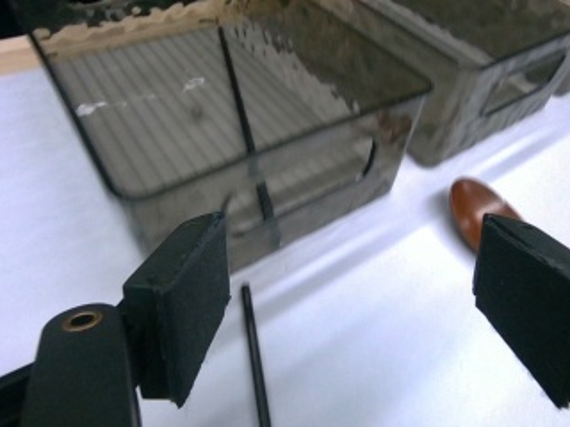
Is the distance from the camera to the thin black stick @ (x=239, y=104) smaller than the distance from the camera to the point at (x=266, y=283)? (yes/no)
no
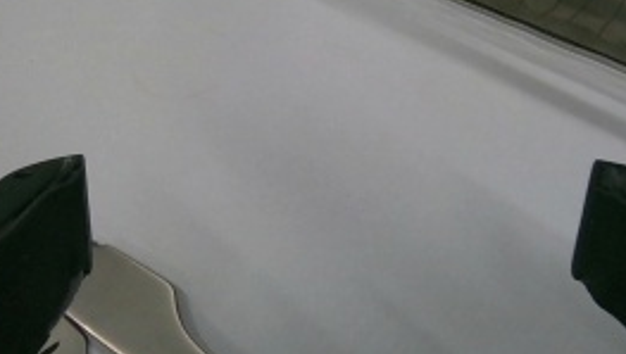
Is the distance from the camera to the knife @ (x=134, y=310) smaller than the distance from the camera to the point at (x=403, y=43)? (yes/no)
yes
